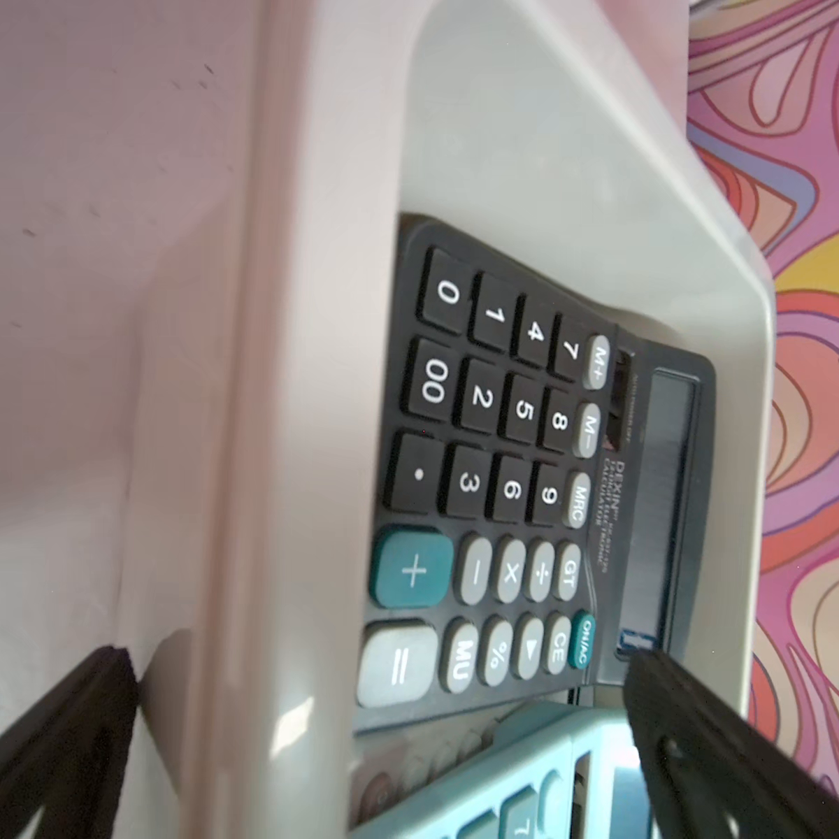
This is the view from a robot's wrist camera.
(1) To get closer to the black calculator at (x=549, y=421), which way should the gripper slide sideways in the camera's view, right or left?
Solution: right
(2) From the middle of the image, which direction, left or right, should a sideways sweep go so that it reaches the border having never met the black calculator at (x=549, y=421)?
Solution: left
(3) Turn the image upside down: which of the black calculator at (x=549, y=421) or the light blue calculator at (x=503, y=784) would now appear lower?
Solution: the black calculator
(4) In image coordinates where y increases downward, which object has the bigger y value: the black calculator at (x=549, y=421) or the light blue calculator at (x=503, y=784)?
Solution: the light blue calculator
